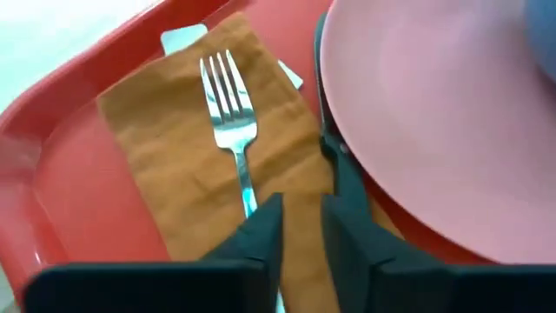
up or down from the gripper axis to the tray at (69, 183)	Down
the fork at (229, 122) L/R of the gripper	Left
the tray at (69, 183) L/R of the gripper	Left
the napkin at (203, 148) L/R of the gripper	Left
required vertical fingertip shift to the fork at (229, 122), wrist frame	Up: 16 mm
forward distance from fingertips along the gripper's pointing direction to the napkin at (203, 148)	73 mm
